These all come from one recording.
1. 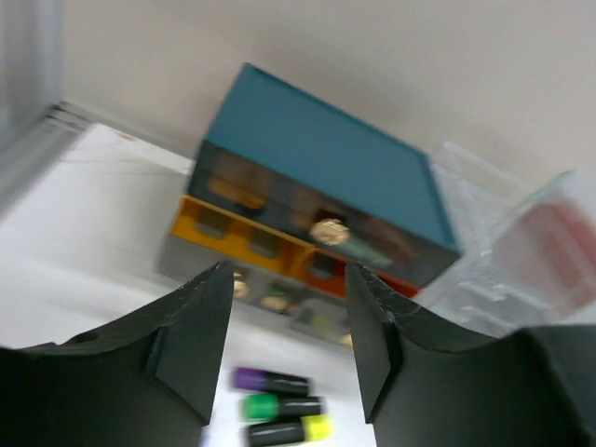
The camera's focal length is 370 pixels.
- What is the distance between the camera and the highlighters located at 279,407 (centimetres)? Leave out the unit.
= 43.6
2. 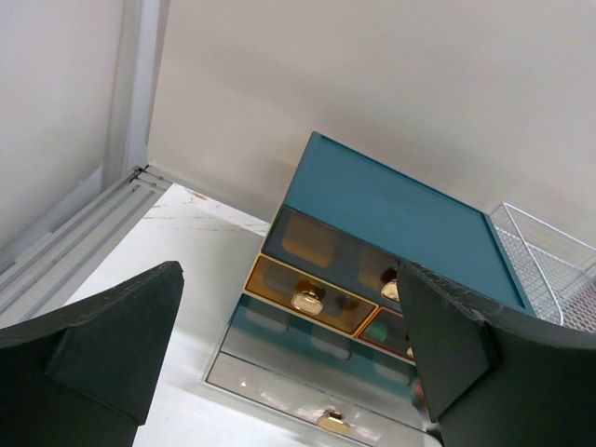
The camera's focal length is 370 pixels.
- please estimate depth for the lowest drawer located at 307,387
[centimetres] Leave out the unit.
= 49.7
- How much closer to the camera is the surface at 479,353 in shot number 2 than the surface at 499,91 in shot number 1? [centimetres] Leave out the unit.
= 52.2
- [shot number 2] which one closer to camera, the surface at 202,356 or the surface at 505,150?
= surface at 202,356
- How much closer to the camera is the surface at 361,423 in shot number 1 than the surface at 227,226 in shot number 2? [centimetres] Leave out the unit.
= 19.7
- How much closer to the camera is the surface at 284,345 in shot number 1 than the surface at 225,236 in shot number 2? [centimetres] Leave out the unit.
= 15.0
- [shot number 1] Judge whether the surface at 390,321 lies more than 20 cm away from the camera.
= No
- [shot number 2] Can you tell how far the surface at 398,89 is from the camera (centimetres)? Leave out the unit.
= 59.5
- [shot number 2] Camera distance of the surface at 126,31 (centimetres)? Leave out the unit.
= 60.8
